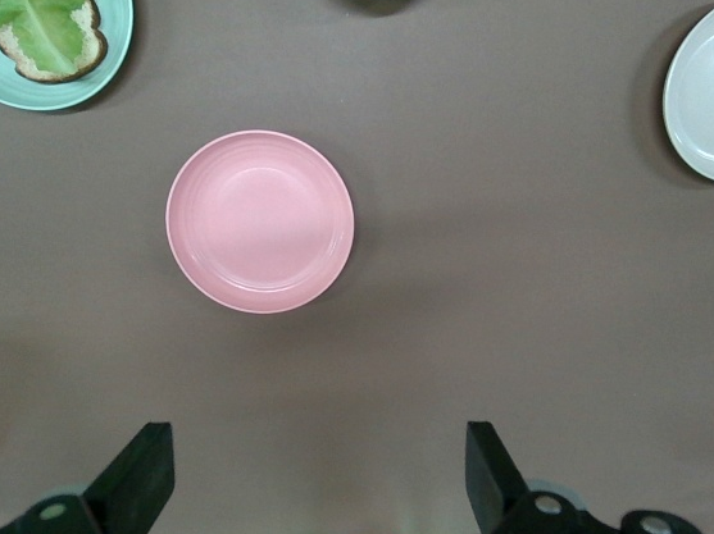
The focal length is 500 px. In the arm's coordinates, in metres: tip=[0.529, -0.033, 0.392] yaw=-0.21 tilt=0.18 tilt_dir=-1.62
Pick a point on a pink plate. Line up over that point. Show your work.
Pink plate: pixel (262, 220)
Spot straight below the gripper: (332, 208)
Error right in the picture ~ -0.078 m
Error up in the picture ~ -0.014 m
Picture right, in the arm's axes = (cos(yaw), sin(yaw)) = (cos(-0.21), sin(-0.21)) = (0.978, -0.208)
Picture up, in the arm's axes = (-sin(yaw), cos(yaw)) = (0.208, 0.978)
Move = error right * picture right + error up * picture up = -0.078 * (0.978, -0.208) + (-0.014) * (0.208, 0.978) = (-0.079, 0.003) m
Goal = tip + move = (0.529, -0.033) + (-0.079, 0.003) = (0.450, -0.030) m
Length of the move = sqrt((-0.079)**2 + 0.003**2) = 0.079 m
Already lined up (within 0.02 m)? 0.079 >= 0.02, so no
